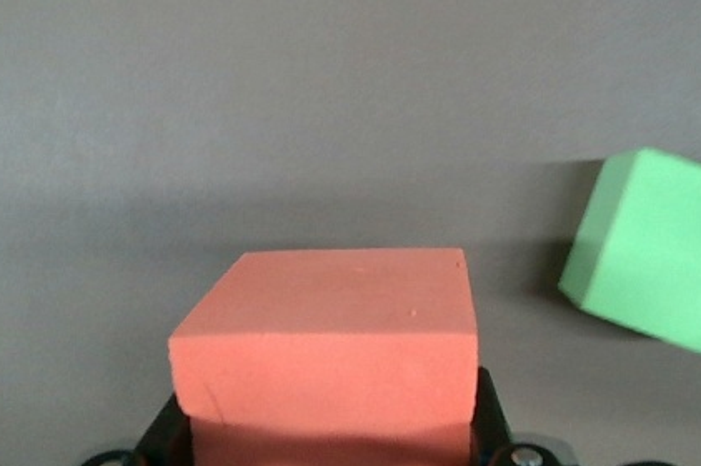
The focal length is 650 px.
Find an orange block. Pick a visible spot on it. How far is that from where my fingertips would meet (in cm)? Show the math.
Where the fingertips would meet: pixel (337, 393), depth ≈ 16.4 cm
Orange block: pixel (327, 363), depth ≈ 12.3 cm
Ahead = object depth - fingertip depth = 12.3 - 16.4 = -4.1 cm
Right of the fingertips ≈ 0.1 cm
Down from the fingertips ≈ -2.1 cm
Distance = sqrt(ahead^2 + right^2 + down^2) = sqrt((-4.1)^2 + 0.1^2 + (-2.1)^2) = 4.6 cm
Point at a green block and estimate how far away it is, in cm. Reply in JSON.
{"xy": [688, 255], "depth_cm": 21.4}
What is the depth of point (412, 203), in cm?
28.6
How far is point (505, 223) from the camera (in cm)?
27.9
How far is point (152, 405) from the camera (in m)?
0.304
